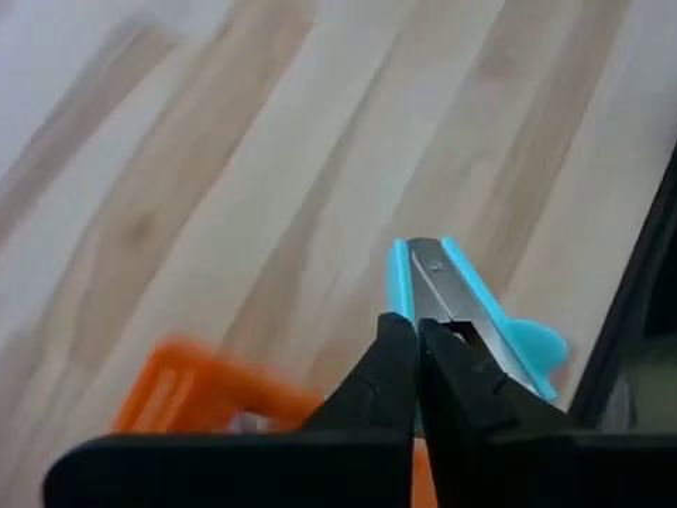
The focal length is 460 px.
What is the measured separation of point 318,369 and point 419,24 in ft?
0.763

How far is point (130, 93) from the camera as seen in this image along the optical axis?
0.872 ft

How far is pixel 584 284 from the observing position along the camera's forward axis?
304mm

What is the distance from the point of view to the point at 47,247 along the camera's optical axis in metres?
0.252

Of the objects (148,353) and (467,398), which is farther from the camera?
(148,353)

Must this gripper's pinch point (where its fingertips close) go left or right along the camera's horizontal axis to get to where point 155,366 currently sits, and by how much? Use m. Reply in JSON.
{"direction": "left", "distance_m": 0.103}

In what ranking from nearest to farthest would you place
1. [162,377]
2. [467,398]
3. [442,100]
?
1. [467,398]
2. [162,377]
3. [442,100]

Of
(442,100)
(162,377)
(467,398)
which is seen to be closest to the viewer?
(467,398)

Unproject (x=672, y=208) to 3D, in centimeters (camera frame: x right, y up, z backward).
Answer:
(21.9, 3.0, -28.1)

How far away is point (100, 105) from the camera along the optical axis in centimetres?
26.2

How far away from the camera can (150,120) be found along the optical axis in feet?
0.874

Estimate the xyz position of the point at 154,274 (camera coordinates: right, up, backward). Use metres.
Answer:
(-0.101, -0.011, -0.260)

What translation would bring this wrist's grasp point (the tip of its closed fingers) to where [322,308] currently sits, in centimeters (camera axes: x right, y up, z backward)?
(-2.8, -1.3, -16.6)

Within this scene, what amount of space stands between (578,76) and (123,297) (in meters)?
0.337

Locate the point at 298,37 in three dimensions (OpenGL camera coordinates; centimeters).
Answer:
(-2.4, 13.4, -28.6)

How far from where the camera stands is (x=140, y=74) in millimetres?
268

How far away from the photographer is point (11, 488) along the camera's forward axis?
240 millimetres

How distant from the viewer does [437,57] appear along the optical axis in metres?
0.302

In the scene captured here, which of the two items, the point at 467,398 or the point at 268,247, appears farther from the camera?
the point at 268,247

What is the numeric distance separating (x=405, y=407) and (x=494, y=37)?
317mm

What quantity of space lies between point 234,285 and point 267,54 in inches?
5.56

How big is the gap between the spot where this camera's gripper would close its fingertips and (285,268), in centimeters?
17.2

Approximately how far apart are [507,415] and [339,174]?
235 millimetres

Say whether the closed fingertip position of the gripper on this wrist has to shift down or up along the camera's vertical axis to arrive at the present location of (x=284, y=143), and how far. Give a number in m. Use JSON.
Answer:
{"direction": "up", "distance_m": 0.087}

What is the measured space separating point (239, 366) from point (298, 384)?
43mm

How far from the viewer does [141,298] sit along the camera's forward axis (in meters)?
0.258
